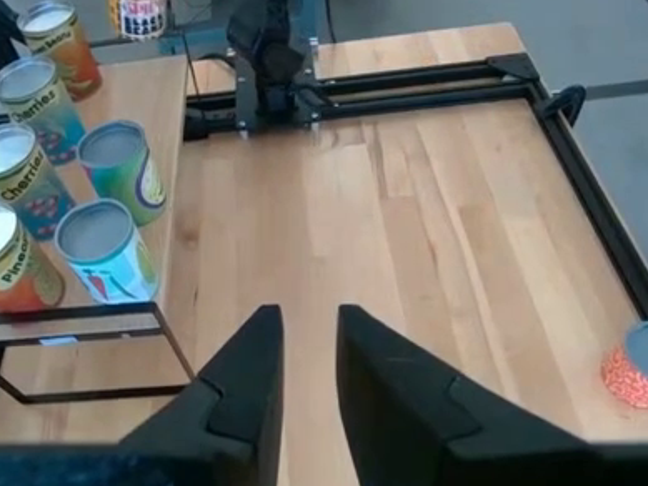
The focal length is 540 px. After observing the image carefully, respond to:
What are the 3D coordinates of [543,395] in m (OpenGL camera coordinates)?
(0.215, -0.151, -0.566)

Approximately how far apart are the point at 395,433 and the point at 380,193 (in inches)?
26.35

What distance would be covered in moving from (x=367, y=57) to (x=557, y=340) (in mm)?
538

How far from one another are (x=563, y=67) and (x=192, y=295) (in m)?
2.027

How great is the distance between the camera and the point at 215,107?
0.833 metres

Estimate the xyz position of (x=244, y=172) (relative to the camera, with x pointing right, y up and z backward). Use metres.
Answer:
(-0.116, 0.102, -0.766)

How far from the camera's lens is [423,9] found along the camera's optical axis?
8.201 ft

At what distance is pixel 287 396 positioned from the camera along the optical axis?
22.29 inches

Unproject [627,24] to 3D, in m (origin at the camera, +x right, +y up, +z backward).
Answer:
(1.219, 0.891, -2.361)

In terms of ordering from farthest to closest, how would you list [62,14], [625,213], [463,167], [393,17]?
[393,17] > [625,213] > [463,167] > [62,14]

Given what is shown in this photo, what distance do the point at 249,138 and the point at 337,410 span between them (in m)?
0.431

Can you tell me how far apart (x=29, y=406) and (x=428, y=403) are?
620mm

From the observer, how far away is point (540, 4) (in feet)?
8.149

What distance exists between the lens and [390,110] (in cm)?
82.9

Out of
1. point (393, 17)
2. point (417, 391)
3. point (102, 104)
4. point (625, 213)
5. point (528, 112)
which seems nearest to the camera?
point (417, 391)

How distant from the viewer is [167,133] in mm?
598

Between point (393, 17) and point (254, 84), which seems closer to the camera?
point (254, 84)

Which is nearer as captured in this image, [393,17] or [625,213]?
[625,213]

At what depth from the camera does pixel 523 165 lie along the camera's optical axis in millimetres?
756

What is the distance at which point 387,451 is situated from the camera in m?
0.077

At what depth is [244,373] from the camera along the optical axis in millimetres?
73

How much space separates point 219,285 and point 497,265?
33.0 cm

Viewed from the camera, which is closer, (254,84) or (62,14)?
(62,14)
